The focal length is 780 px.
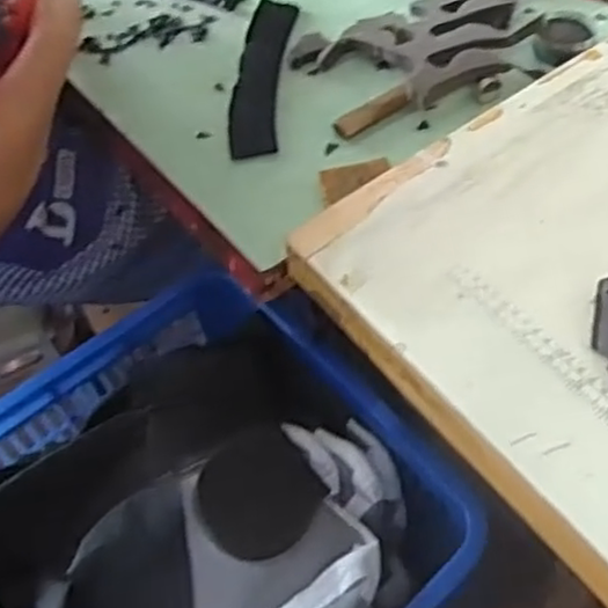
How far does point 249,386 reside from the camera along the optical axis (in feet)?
2.439

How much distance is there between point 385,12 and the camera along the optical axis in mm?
863

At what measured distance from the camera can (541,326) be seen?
1.725 ft

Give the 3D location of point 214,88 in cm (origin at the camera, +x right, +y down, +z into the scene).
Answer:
(-9.4, -22.9, 82.1)

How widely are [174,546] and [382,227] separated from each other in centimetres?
28.5

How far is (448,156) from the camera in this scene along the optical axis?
0.636m

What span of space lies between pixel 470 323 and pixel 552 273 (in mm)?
72

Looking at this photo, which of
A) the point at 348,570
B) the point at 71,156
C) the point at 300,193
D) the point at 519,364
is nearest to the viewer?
the point at 519,364

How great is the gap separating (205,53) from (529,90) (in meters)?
0.380

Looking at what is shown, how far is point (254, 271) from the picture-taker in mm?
679

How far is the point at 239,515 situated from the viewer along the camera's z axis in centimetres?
64.5

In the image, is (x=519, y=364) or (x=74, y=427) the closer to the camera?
(x=519, y=364)

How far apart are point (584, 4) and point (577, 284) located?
1.502 feet

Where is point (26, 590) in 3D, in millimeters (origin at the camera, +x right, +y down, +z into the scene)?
(-196, 201, 625)

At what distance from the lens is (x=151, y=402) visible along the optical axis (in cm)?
70.6

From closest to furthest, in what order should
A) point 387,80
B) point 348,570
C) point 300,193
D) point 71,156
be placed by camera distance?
point 348,570 → point 300,193 → point 387,80 → point 71,156

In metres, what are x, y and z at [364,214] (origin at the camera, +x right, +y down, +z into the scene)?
(0.048, -0.071, 0.612)

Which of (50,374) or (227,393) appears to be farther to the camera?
(50,374)

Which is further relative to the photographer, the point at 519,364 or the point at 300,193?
the point at 300,193

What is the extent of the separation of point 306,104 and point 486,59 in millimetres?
189

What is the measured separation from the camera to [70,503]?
2.142 feet

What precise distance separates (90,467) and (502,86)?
504 mm

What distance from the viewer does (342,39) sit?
31.97 inches
